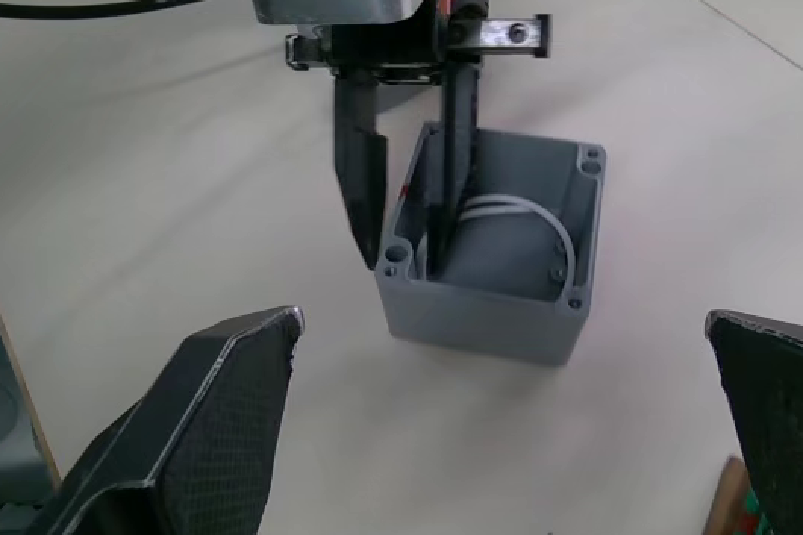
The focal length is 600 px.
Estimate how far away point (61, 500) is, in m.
0.057
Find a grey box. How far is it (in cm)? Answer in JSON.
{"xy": [497, 300], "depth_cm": 18.3}
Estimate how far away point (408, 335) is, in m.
0.221
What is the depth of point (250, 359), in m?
0.082
